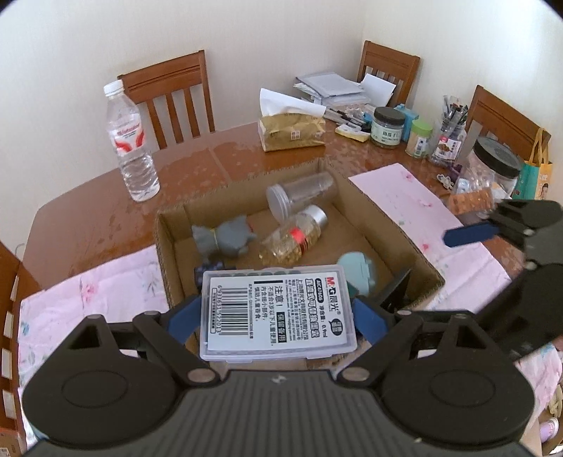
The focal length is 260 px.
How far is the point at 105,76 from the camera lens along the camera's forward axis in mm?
767

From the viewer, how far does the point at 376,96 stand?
1.156 meters

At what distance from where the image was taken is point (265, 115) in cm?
49.9

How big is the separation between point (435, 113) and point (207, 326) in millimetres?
1339

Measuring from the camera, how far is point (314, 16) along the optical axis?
98.7cm

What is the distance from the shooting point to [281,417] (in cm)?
4.5

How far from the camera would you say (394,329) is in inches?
3.19

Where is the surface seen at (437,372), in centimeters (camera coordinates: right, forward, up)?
(4.2, 5.3, -3.6)

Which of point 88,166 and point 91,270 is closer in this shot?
point 91,270

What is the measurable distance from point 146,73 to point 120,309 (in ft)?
3.274

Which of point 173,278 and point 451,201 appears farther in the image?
point 451,201

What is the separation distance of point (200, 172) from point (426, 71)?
1.173 metres

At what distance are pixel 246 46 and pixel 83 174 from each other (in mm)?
989

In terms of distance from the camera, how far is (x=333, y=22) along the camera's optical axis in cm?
104.2

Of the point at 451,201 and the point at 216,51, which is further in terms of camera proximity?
the point at 216,51

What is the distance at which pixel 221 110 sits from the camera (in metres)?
1.166

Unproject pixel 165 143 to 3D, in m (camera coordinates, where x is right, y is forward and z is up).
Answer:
(-0.515, 1.070, 0.426)
